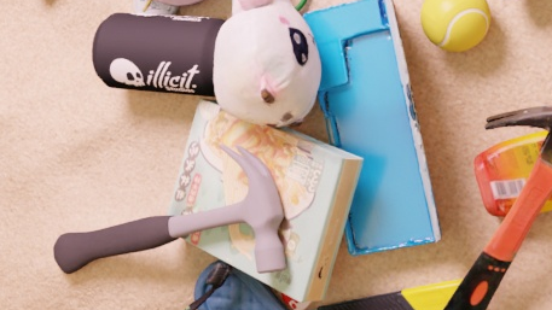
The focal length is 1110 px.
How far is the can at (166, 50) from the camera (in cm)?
113.9
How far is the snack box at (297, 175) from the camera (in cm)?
108.3
